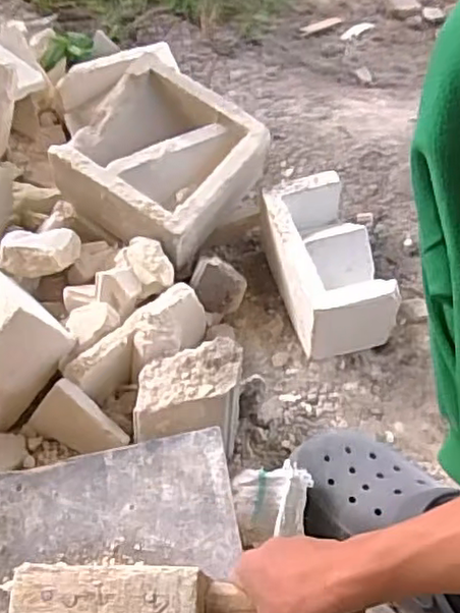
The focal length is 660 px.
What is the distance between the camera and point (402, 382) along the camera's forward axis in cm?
76.8

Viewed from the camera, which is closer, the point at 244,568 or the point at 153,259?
the point at 244,568

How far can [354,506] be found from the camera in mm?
596

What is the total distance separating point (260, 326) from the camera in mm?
825

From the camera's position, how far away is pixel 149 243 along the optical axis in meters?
0.777

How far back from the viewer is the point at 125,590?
437mm

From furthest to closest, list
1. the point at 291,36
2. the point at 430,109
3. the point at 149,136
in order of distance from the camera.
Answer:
1. the point at 291,36
2. the point at 149,136
3. the point at 430,109

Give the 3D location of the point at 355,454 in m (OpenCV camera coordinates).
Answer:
(0.121, 0.145, 0.636)

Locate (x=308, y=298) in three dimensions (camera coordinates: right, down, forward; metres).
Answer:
(0.084, -0.006, 0.722)

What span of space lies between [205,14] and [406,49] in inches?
20.50

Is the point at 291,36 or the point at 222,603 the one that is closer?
the point at 222,603

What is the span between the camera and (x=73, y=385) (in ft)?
2.227

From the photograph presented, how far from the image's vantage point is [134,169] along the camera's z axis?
31.49 inches

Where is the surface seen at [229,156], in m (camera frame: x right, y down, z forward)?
(-0.003, -0.176, 0.813)

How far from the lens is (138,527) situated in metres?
0.582

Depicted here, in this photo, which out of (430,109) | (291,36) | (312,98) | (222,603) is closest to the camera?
(430,109)

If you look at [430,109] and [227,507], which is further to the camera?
[227,507]

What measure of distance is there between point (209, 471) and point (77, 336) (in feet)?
0.739

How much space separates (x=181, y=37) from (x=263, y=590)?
99.9 centimetres

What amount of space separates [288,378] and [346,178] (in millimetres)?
329

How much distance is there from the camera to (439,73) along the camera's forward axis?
38.8cm

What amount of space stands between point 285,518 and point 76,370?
10.50 inches

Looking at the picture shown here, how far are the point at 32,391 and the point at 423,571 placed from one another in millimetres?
476
